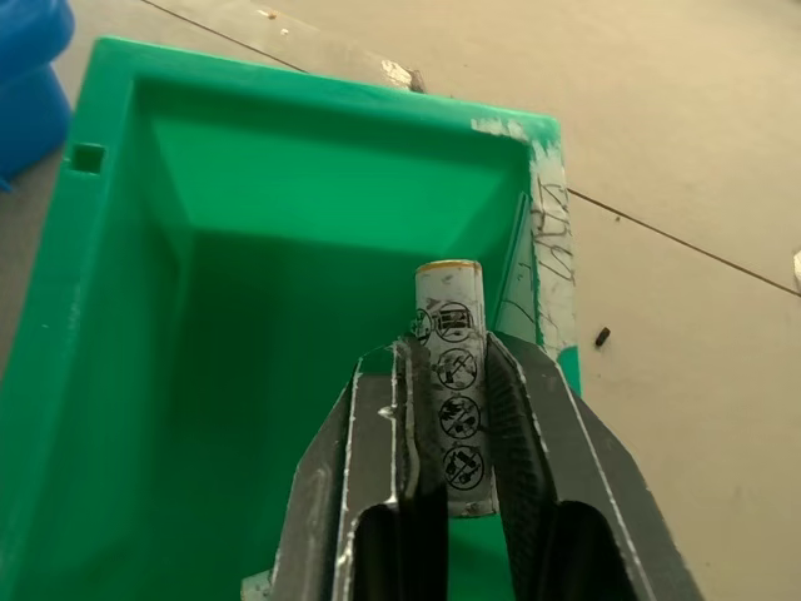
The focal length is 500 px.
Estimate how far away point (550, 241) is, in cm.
13.2
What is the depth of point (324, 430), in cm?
6.8
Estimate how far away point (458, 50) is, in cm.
23.3
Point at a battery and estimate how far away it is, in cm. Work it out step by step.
Position in the image: (448, 319)
Endpoints: (447, 260), (460, 515)
Size in the image = sqrt((460 - 447)^2 + (515 - 260)^2) = 255 px
Physical size ≈ 4.7 cm
Depth = focal length * physical size / size in the image = 500 * 4.7 / 255 = 9.2 cm
